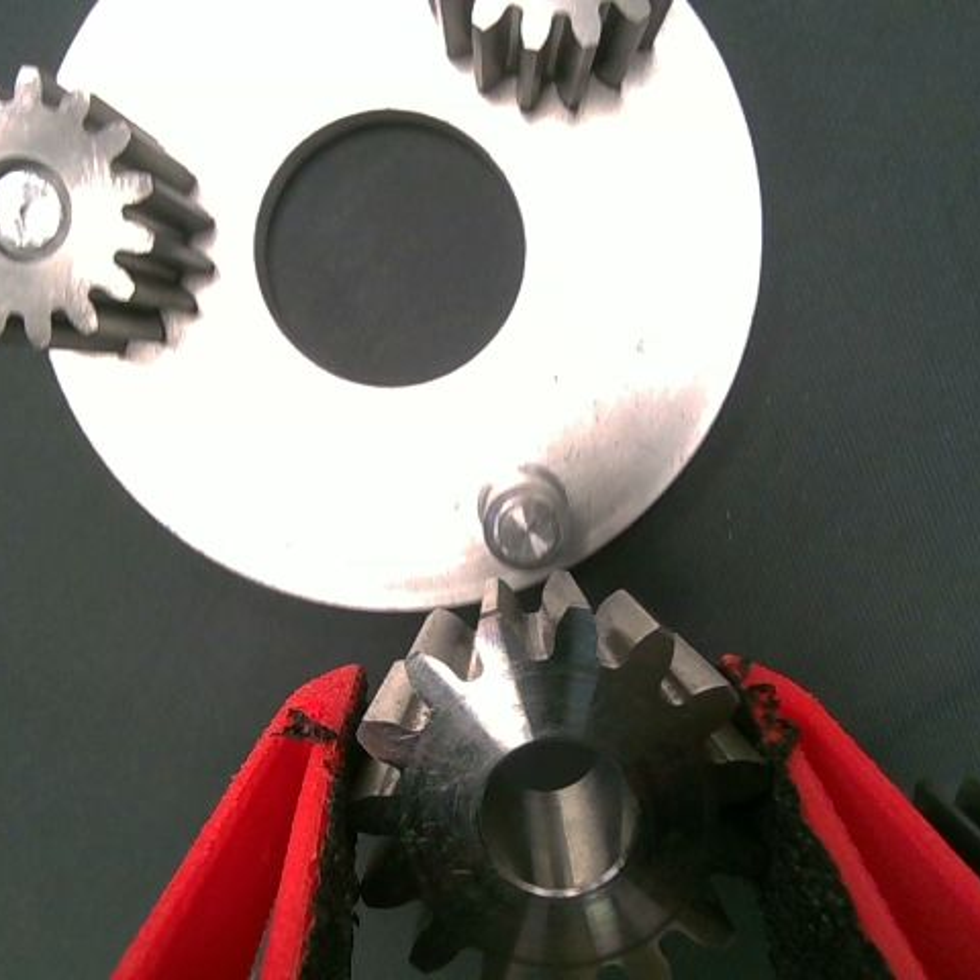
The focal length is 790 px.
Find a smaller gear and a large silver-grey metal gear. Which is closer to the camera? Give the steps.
Smaller gear: pixel (562, 41), depth ≈ 12.3 cm
Large silver-grey metal gear: pixel (595, 862), depth ≈ 7.8 cm
Depths: 7.8 < 12.3
Answer: large silver-grey metal gear
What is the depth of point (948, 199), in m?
0.151
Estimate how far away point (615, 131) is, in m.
0.142
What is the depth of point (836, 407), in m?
0.157
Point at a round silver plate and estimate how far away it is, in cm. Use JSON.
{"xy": [323, 484], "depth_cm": 15.3}
